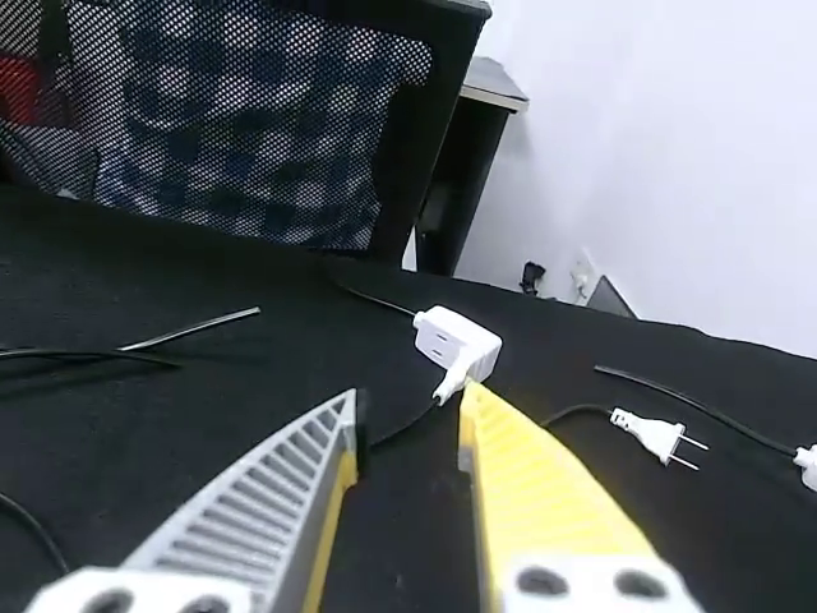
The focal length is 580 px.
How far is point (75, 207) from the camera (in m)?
0.397
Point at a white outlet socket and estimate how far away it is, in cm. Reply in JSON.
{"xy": [457, 346], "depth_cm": 33.3}
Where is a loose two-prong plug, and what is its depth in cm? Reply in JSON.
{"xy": [658, 437], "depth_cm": 32.5}
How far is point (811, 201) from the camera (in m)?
0.914
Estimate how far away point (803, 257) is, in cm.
91.3
